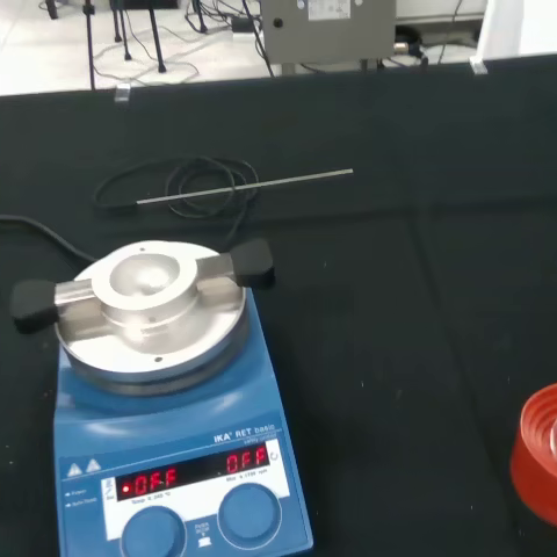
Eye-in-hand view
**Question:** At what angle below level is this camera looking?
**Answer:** approximately 42°

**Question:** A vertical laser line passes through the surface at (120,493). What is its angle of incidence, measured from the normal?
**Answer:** approximately 16°

